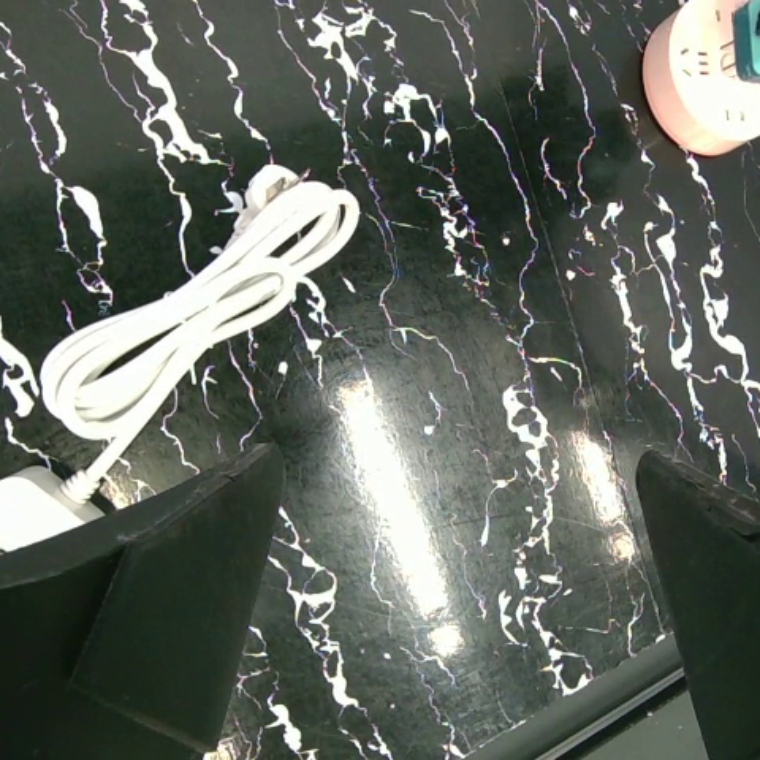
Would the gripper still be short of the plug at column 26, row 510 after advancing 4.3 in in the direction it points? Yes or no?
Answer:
no
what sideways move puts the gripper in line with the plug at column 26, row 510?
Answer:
Close to 19.3 cm to the left.
